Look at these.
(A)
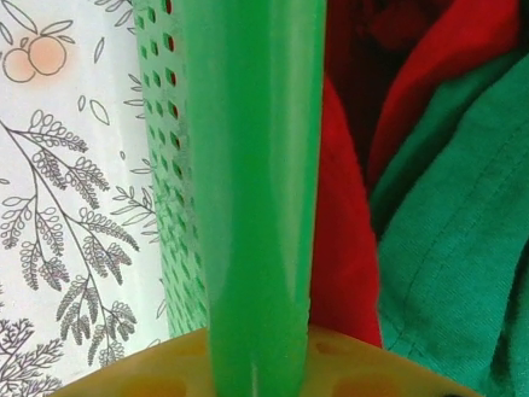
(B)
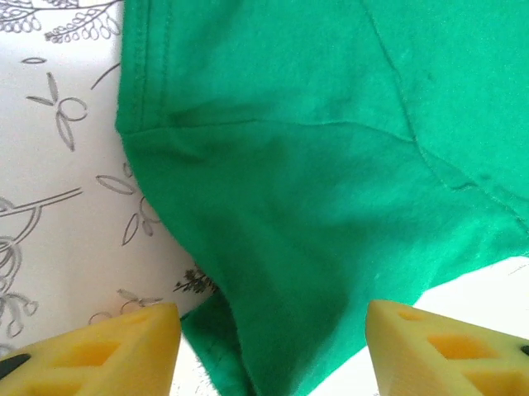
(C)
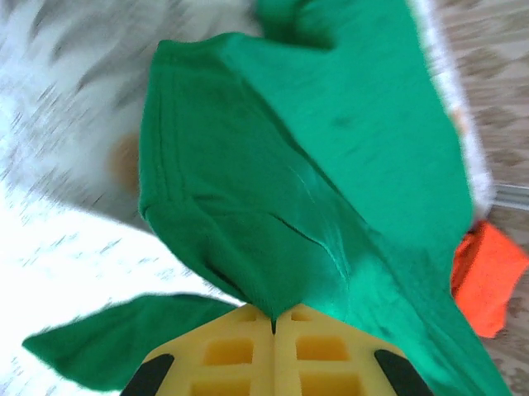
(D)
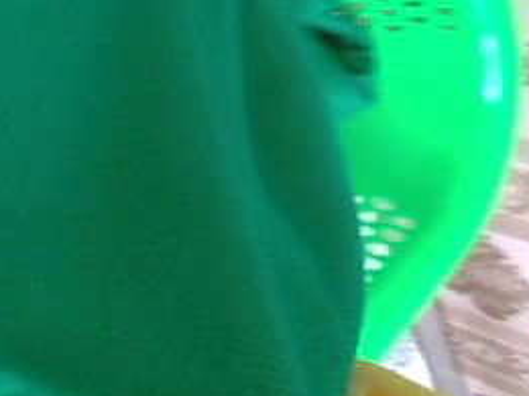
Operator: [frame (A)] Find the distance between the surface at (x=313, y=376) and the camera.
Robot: 72 mm
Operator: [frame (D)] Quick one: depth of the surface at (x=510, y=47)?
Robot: 281 mm
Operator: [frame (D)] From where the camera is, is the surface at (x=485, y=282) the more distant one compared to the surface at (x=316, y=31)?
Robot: Yes
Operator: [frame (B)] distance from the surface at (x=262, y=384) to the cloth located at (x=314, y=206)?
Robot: 60 mm
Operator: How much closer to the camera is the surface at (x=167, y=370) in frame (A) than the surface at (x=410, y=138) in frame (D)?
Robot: 224 mm
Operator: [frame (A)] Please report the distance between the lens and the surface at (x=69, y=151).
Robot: 136 mm
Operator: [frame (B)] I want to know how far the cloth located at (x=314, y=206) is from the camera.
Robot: 117 mm
